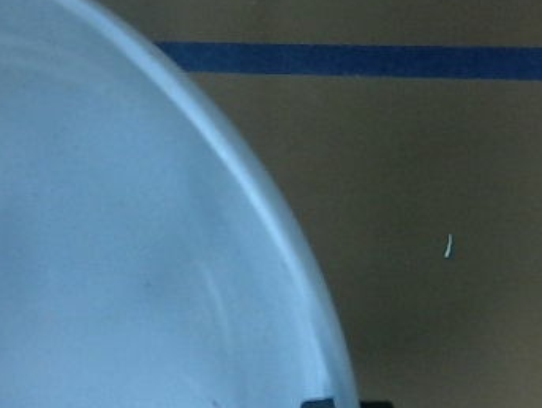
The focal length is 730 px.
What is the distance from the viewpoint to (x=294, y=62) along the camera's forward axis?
0.779 ft

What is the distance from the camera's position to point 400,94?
0.762ft

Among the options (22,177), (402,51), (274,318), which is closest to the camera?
(274,318)

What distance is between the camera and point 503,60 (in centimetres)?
22.3

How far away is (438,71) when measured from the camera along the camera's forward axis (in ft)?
0.747

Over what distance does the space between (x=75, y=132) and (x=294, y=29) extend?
89 mm

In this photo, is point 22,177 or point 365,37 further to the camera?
point 365,37

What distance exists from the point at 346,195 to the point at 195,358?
87mm

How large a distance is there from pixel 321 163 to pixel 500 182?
0.058 meters

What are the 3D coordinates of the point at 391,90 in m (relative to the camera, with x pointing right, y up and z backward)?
(0.038, 0.036, -0.233)

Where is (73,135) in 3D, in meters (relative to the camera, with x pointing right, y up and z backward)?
(-0.047, 0.016, -0.175)

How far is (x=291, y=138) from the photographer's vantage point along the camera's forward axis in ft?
0.803

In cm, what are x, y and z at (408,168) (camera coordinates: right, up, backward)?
(4.5, 1.2, -23.8)

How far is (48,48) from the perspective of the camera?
0.541 ft

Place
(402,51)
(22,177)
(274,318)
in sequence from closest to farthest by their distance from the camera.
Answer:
1. (274,318)
2. (22,177)
3. (402,51)

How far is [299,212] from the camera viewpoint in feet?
0.823

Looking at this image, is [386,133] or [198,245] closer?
[198,245]

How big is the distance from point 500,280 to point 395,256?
0.115 feet

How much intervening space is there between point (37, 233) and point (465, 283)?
138 millimetres

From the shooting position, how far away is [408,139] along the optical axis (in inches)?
9.29

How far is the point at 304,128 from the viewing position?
243mm

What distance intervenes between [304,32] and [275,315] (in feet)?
0.349
